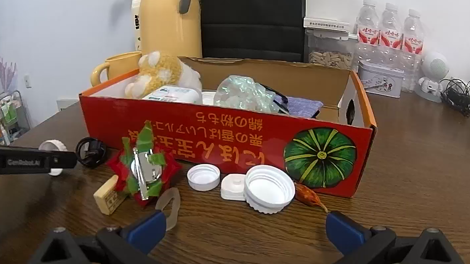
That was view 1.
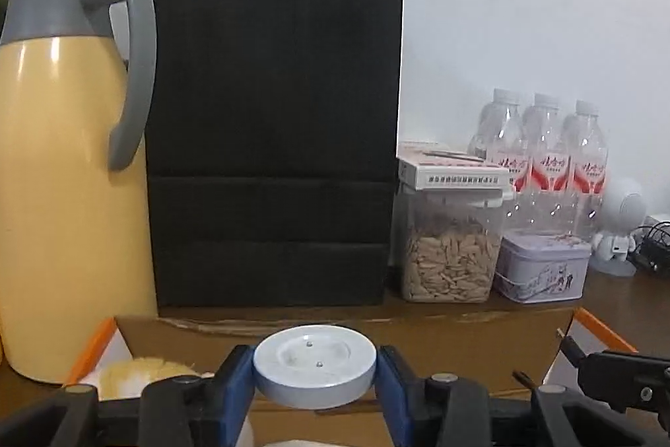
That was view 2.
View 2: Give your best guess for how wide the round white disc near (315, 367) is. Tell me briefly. Looks like 33 mm.
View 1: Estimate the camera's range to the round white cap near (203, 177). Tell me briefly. Roughly 218 mm from the viewpoint.
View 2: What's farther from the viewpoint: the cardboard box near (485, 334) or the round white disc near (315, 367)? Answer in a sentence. That's the cardboard box.
